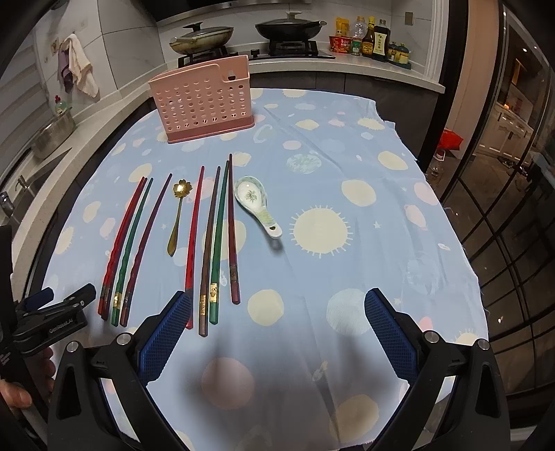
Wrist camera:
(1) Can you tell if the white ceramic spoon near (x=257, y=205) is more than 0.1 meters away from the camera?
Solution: yes
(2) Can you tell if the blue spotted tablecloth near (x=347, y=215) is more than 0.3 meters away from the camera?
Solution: no
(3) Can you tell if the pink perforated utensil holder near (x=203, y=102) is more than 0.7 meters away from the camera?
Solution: no
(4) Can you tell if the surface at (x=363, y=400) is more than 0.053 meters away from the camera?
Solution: yes
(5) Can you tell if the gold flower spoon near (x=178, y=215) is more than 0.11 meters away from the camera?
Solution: yes
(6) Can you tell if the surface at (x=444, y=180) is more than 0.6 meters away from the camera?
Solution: yes
